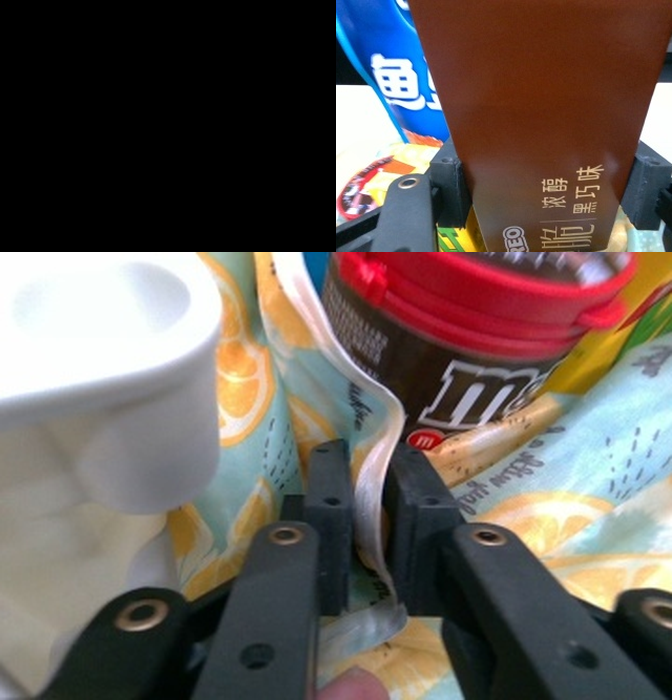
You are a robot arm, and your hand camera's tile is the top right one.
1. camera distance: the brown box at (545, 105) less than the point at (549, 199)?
yes
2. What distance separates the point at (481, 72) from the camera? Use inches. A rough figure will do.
approximately 2 in
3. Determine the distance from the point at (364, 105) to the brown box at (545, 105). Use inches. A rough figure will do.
approximately 15 in
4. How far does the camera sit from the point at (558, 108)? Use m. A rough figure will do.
approximately 0.06 m
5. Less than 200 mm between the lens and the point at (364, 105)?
no
